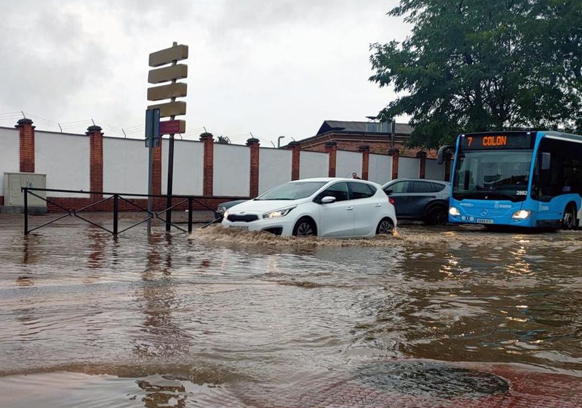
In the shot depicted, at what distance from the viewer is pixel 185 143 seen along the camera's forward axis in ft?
102

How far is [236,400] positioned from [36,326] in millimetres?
2586

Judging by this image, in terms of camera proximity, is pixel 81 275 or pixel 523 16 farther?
pixel 523 16

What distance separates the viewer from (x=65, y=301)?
705 cm

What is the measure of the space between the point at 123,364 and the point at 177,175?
2630 centimetres

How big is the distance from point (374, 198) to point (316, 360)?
11.1 metres

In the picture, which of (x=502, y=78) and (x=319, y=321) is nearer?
(x=319, y=321)

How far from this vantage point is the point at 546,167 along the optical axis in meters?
19.7

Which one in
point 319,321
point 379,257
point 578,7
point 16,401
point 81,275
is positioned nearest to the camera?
point 16,401

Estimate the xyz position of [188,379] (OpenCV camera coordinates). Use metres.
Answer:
(-0.65, 1.12, 4.35)

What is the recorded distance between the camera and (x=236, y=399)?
398 centimetres

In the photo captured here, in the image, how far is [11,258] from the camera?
1078 cm

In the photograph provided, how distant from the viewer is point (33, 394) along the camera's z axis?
397 cm

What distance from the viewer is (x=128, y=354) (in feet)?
16.2

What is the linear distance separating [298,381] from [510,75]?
98.0 feet

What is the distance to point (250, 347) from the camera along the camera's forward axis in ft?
17.1

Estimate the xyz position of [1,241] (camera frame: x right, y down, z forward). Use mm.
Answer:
(-5754, 742, 13711)

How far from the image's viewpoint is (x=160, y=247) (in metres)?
13.1

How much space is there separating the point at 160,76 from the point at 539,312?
38.6 feet

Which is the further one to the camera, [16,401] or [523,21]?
[523,21]

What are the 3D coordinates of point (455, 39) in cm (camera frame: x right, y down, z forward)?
(818, -816, 3338)

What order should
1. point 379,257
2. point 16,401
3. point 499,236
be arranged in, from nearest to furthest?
point 16,401, point 379,257, point 499,236

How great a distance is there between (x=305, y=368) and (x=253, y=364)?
0.37 meters
